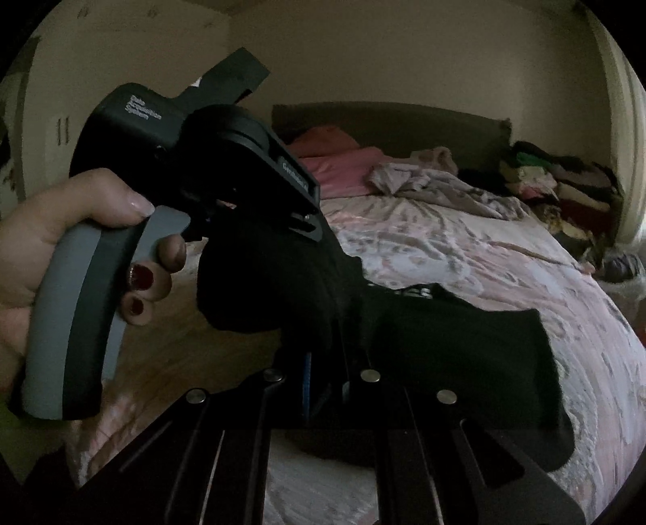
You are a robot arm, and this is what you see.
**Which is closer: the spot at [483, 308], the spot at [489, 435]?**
spot at [489, 435]

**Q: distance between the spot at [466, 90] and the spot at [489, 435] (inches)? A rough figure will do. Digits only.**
94

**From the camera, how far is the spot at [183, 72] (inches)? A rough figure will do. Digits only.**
65

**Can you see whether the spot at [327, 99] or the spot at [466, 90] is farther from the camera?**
spot at [327, 99]

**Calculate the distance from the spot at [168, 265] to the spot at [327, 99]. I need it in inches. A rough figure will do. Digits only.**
95

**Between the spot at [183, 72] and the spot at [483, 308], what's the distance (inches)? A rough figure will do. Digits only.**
117

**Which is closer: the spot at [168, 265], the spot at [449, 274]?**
spot at [168, 265]

